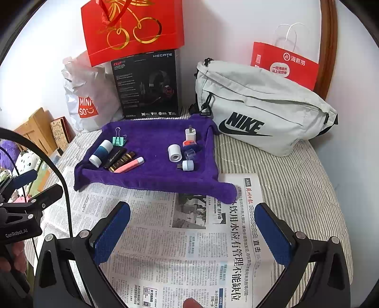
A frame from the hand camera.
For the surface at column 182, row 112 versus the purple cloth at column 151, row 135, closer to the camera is the purple cloth at column 151, row 135.
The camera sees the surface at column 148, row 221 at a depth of 25 centimeters.
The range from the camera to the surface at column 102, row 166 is 33 centimeters.
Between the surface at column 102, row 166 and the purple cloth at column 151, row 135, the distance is 17 centimeters.
